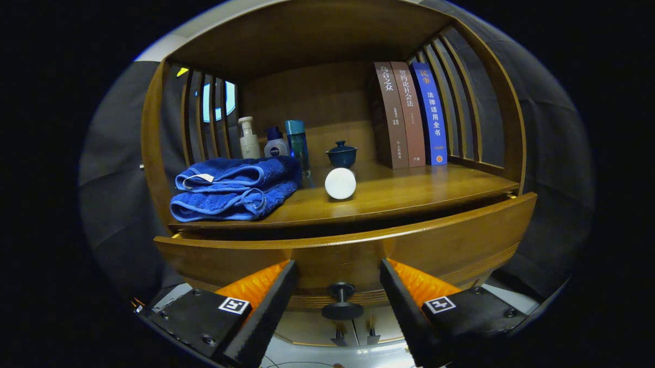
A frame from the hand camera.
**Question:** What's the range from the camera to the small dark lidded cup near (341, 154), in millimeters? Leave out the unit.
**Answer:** 373

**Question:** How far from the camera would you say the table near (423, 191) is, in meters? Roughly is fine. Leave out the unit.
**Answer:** 0.19

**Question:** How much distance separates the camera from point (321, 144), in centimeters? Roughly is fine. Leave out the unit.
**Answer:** 50

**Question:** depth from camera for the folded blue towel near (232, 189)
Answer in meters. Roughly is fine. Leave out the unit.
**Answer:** 0.19

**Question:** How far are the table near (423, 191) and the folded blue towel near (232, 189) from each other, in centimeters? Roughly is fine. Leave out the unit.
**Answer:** 23

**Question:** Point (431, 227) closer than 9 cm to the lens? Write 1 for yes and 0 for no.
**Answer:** 0

